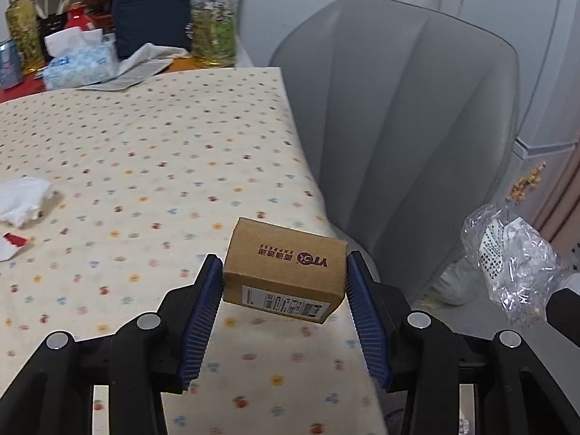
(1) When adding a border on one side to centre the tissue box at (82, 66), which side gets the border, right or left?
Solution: Left.
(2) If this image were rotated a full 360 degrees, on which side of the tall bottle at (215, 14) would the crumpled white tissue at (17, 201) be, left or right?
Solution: Left.
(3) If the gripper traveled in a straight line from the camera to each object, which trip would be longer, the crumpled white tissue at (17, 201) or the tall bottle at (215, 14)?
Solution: The tall bottle.
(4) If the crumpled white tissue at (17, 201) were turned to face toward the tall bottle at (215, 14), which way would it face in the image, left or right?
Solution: Right.
